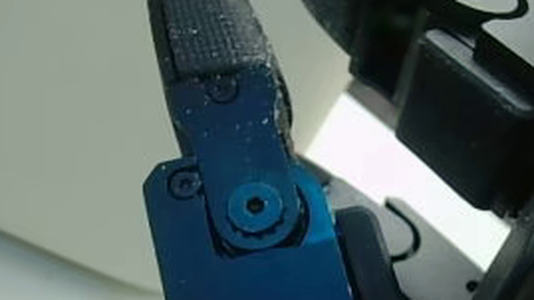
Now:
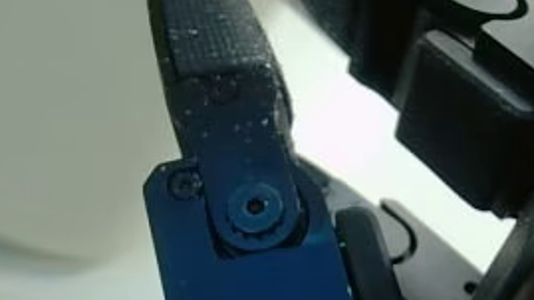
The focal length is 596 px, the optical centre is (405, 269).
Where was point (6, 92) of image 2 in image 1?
[129, 144]
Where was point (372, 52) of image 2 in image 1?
on the gripper
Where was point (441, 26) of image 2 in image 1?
on the gripper
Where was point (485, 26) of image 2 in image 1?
on the gripper
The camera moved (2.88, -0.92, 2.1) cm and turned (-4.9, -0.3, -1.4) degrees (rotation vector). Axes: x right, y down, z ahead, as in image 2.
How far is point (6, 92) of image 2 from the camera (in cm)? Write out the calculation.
Match in image 1: (129, 144)
Lens distortion: small
With the camera's turn undone = (129, 144) rotated by (4.9, 0.3, 1.4) degrees = (130, 83)
Disparity in x = 130 - 6 = 124 px
Pixels from centre = 130 - 405 = -275 px
Depth = (focal length × move right - pixels from centre × move ahead) / disparity = (596 × 2.88 - (-275) × 2.1) / 124 = (1716.48 - (-577.5)) / 124 = 2293.98 / 124 = 18.5 cm
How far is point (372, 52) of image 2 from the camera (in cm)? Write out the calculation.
Match in image 1: it moves with the camera, so can't triangulate
Depth ≈ 10.6 cm
